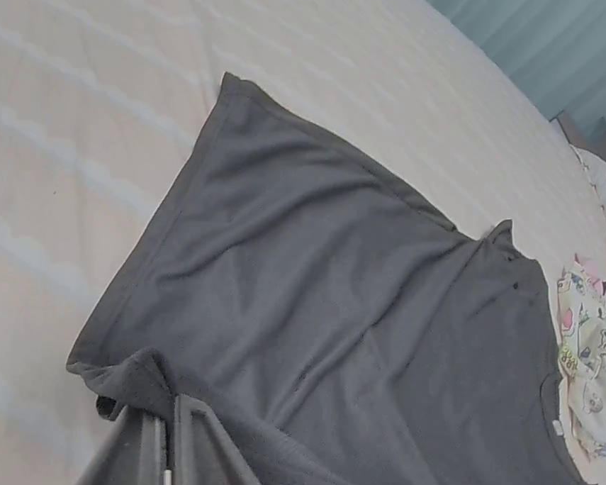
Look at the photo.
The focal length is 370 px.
The point at column 172, row 38 has a depth from the camera of 0.332 meters.
From where the picture was taken, the point at column 112, row 298 is about 0.196 meters away.
The point at column 356, row 32 has a depth from the camera of 0.595 meters.
The depth of the point at column 238, row 118 is 0.310 meters.
